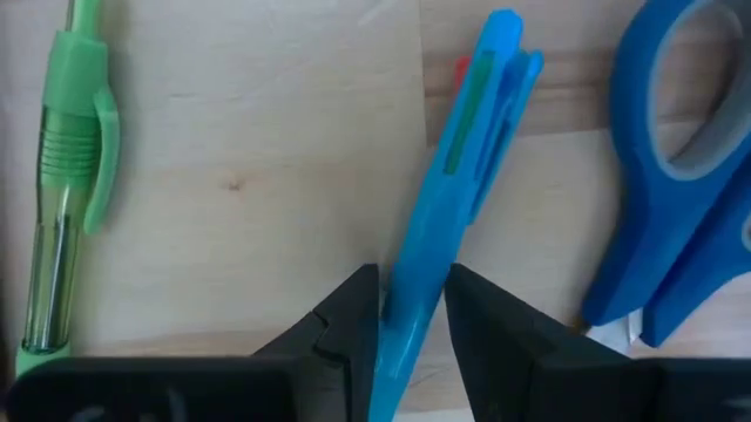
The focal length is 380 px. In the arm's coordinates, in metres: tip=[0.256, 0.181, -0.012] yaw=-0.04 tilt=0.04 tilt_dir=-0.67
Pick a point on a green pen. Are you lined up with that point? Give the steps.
Green pen: at (79, 134)
Spot straight below the gripper: (414, 278)
Offset right in the picture: about -0.080 m
Offset up in the picture: about 0.042 m
Picture right, in the arm's axes = (cos(yaw), sin(yaw)) = (cos(-0.04), sin(-0.04)) = (0.999, -0.040)
Picture up, in the arm's axes = (-sin(yaw), cos(yaw)) = (0.040, 0.999)
Move = offset right * picture right + offset up * picture up = -0.080 * (0.999, -0.040) + 0.042 * (0.040, 0.999) = (-0.078, 0.045) m
Target = tip + move = (0.256, 0.181) + (-0.078, 0.045) = (0.178, 0.226) m
Distance to move = sqrt((-0.078)^2 + 0.045^2) = 0.090 m
Lined up (within 0.02 m)? 0.090 >= 0.02, so no
